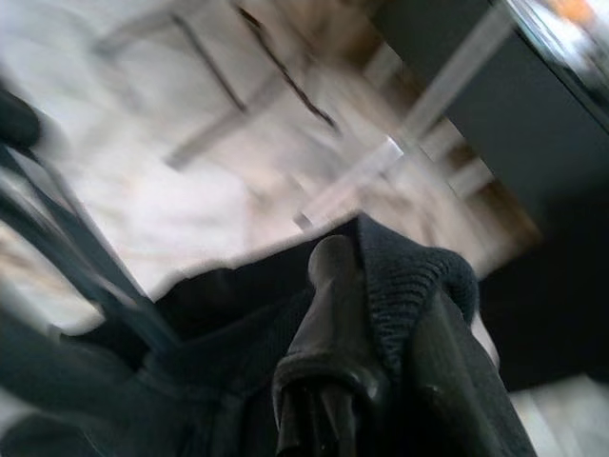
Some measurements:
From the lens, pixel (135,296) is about 24.2 cm away.
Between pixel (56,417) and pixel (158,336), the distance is 6.5 cm.
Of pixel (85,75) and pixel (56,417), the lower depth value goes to pixel (56,417).
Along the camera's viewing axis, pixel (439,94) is 90.0 cm out.
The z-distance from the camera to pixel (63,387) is 20.8 cm.
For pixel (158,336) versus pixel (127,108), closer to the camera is pixel (158,336).
